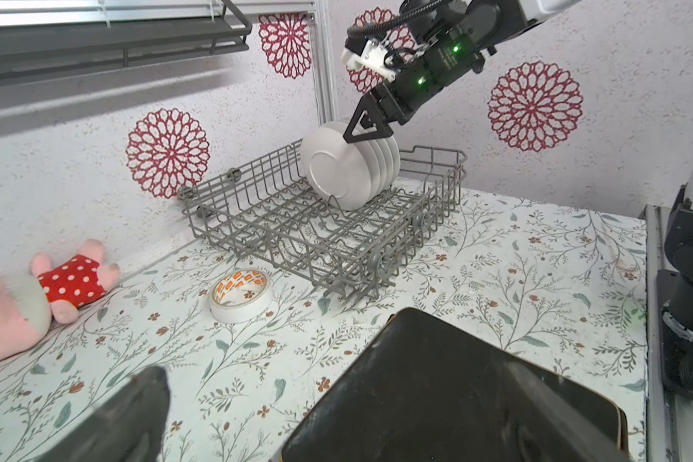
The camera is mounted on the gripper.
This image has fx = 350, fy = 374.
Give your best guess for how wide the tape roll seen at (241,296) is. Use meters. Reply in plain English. 0.088m
